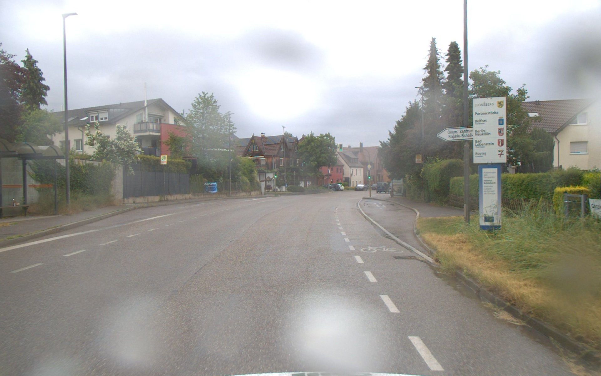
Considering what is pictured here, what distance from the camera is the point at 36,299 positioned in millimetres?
6700

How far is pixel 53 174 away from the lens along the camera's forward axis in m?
23.1

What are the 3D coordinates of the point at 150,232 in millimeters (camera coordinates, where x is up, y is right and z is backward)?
(-1461, -5041, -16408)

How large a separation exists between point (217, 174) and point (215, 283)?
148 ft

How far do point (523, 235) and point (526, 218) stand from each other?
1.24 meters

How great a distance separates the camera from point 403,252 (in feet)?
39.5

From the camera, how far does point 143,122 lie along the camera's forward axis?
5868cm

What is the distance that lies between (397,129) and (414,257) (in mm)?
40464

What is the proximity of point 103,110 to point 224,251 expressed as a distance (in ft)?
168

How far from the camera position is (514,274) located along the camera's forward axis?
24.2ft

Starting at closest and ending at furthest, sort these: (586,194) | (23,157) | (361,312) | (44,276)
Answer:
(361,312)
(44,276)
(586,194)
(23,157)

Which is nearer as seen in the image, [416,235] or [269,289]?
[269,289]

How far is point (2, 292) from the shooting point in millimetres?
7046

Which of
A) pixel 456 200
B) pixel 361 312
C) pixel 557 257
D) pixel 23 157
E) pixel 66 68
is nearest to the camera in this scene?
pixel 361 312

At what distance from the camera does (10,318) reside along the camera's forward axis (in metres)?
5.79

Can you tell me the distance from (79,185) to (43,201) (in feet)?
11.4

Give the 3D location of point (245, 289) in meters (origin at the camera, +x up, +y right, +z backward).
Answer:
(-1.51, -0.90, -7.66)

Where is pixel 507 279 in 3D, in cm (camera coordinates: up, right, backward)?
(-122, 273, -683)

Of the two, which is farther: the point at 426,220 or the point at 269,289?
the point at 426,220

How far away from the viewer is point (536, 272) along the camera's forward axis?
686cm

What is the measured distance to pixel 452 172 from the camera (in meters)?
30.0

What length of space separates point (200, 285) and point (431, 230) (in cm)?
929

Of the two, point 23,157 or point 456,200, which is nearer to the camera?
point 23,157
